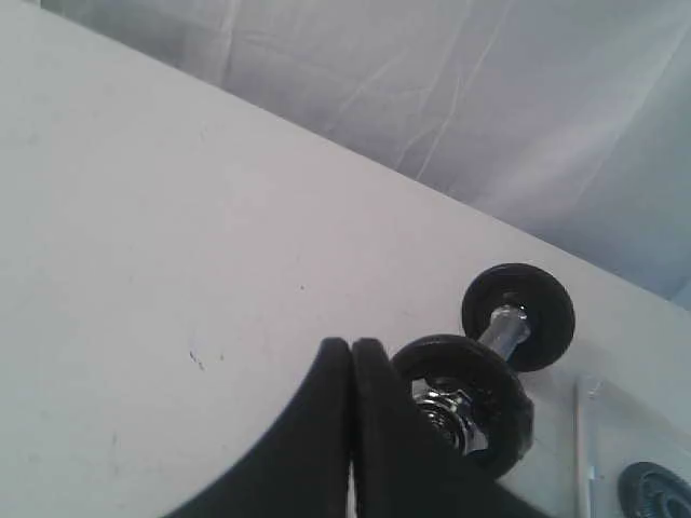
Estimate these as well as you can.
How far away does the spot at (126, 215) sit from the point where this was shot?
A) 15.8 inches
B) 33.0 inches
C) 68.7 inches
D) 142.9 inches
A) 15.8 inches
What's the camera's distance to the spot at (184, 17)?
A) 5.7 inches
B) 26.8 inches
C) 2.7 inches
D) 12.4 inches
B) 26.8 inches
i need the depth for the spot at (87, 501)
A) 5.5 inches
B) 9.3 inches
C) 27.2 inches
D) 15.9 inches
B) 9.3 inches
